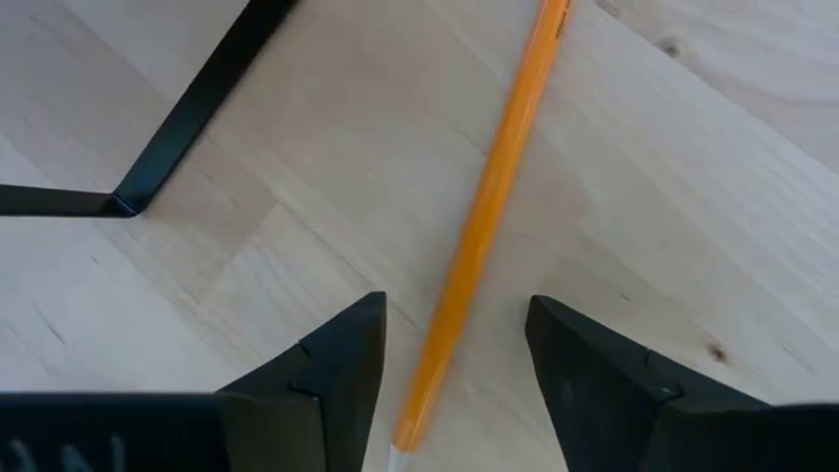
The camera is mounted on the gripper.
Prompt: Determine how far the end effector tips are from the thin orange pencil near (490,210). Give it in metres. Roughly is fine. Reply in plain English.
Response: Right now, the thin orange pencil near (490,210) is 0.03 m from the gripper tips.

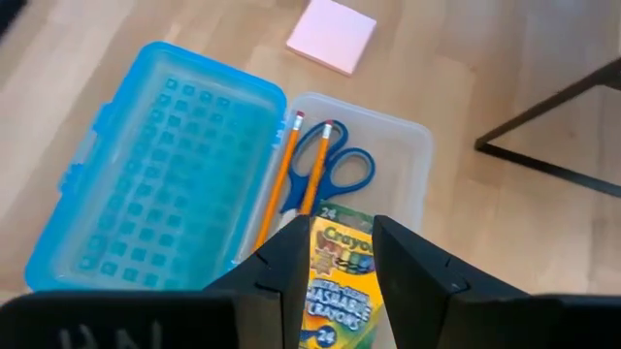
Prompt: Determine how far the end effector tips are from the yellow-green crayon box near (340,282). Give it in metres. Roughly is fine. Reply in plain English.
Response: Right now, the yellow-green crayon box near (340,282) is 0.15 m from the gripper tips.

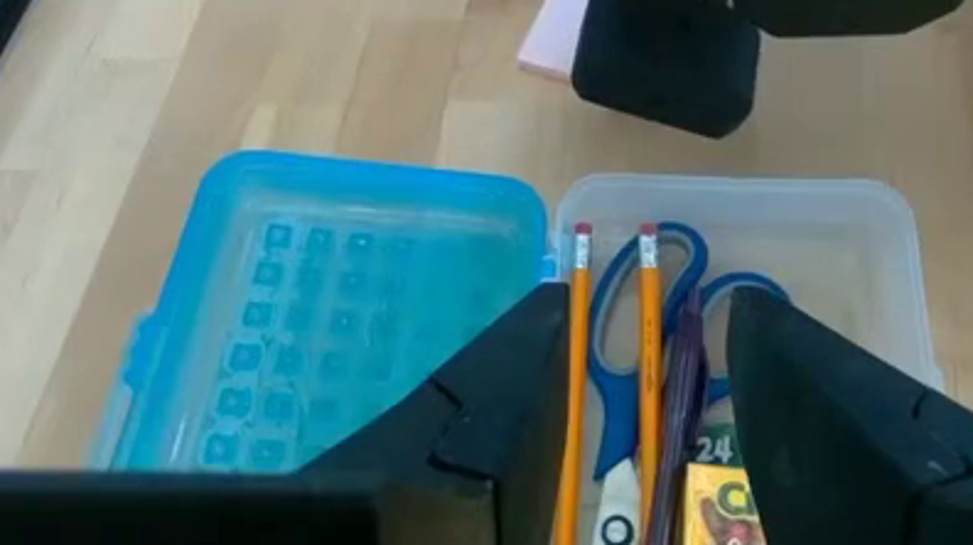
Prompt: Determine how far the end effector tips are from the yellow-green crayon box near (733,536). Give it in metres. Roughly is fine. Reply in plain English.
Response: Right now, the yellow-green crayon box near (733,536) is 0.17 m from the gripper tips.

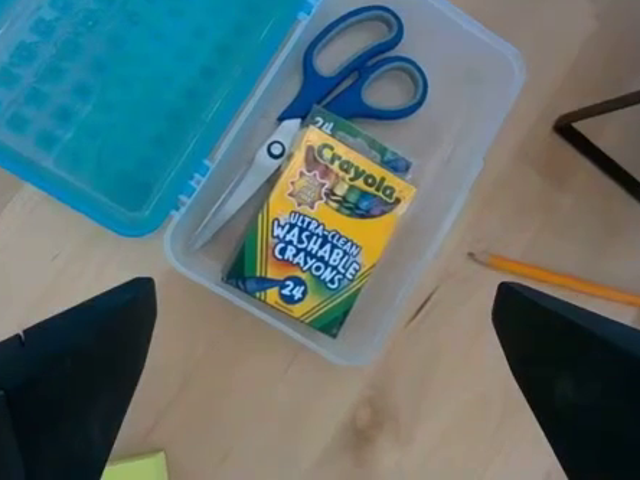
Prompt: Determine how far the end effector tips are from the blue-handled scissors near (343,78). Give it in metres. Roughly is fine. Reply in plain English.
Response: Right now, the blue-handled scissors near (343,78) is 0.21 m from the gripper tips.

